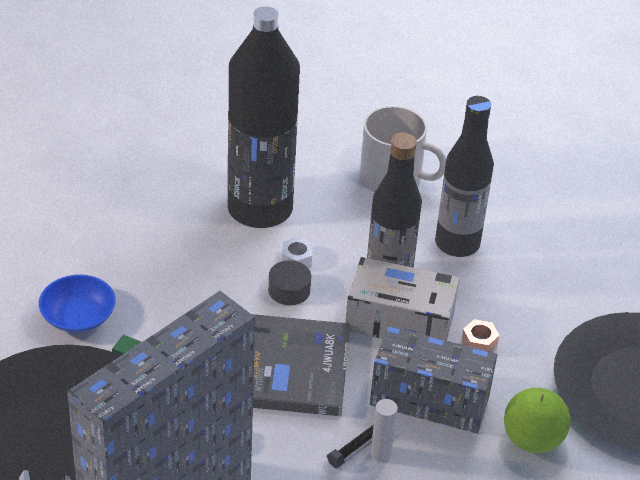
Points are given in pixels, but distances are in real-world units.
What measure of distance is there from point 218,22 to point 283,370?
72.7cm

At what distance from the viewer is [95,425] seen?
56.31 inches

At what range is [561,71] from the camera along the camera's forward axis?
90.12 inches

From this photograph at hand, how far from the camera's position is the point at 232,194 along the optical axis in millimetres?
1994

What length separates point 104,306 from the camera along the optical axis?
1881mm

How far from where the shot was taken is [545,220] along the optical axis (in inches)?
80.60

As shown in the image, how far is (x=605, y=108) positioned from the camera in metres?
2.229

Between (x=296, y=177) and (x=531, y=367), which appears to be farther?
(x=296, y=177)

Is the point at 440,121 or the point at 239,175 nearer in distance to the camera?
the point at 239,175

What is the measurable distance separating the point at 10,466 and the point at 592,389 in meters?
0.687

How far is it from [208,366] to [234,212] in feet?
1.747

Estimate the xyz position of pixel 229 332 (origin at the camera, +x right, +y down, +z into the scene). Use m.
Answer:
(-0.089, 0.091, 1.503)

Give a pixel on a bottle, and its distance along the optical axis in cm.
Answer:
[396, 207], 183.0 cm

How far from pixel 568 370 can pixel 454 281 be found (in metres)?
0.174

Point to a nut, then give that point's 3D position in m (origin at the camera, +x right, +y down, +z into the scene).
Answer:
(298, 248), at (-0.028, 0.011, 1.972)

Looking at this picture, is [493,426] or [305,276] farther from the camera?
[305,276]

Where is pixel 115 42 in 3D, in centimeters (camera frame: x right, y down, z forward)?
(-30.6, -29.6, 228.7)

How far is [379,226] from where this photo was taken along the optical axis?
185.7 cm

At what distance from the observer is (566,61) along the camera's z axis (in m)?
2.308
